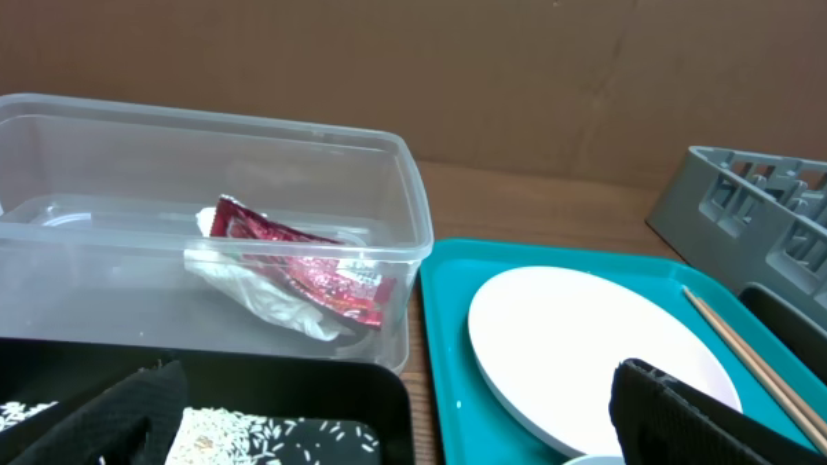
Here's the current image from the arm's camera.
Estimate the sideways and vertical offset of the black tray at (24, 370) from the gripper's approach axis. 20.0 cm to the left and 10.4 cm down
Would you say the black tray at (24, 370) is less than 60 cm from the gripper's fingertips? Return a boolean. true
